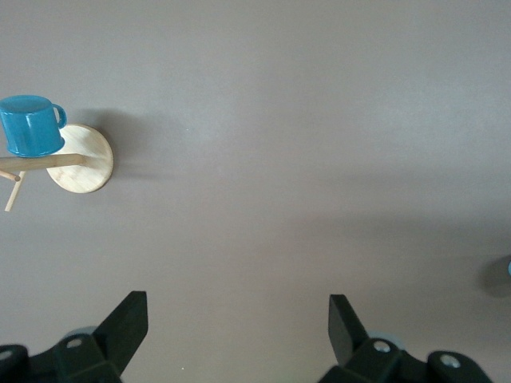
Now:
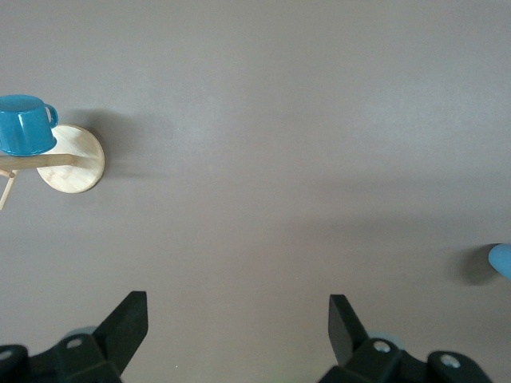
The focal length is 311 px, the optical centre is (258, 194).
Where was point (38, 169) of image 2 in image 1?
[47, 169]
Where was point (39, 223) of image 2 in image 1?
[48, 223]
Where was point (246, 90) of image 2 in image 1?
[257, 90]
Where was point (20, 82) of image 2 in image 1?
[30, 81]
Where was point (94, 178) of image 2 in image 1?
[102, 178]
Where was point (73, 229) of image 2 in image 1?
[82, 229]
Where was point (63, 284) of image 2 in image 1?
[71, 283]
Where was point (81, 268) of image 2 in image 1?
[88, 268]
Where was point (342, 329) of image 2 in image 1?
on the gripper
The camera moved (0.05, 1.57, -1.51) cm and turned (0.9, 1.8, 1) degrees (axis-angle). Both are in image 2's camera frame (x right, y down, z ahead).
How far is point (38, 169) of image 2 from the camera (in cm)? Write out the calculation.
Same point in image 1: (47, 169)
Lens distortion: small
Corrected for the turn = (47, 169) rotated by (-0.9, -1.8, -1) degrees = (32, 177)
Shift in y = 177 − 169 = 8 px, too small to triangulate
Estimated depth ≈ 59.0 cm
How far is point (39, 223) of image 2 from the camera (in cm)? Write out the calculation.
Same point in image 1: (48, 223)
Lens distortion: small
Corrected for the turn = (48, 223) rotated by (-0.9, -1.8, -1) degrees = (34, 232)
Shift in y = 232 − 223 = 9 px, too small to triangulate
Estimated depth ≈ 61.8 cm
